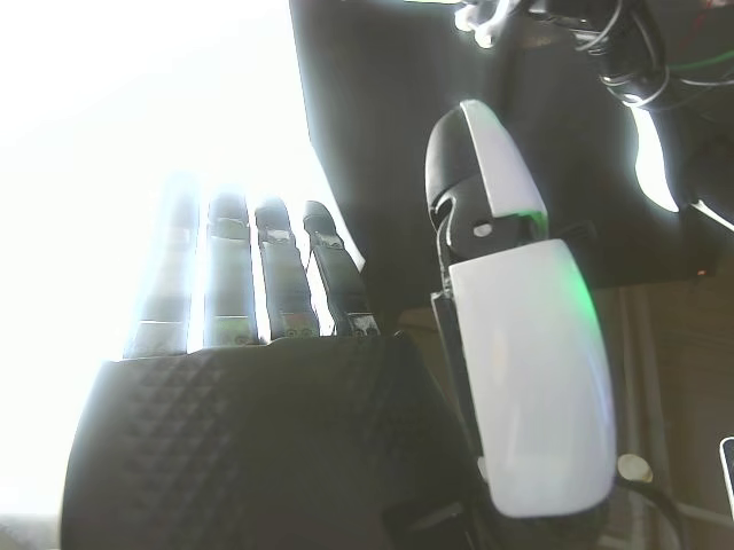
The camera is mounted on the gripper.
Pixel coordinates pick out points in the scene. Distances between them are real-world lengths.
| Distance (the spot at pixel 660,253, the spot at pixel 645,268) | 54 mm |
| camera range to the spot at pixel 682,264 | 975 mm |
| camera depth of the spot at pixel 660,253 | 964 mm |
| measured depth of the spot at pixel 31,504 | 319 mm |
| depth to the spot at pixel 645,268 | 998 mm |
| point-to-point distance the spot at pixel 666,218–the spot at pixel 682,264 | 180 mm |
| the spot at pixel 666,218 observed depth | 892 mm |
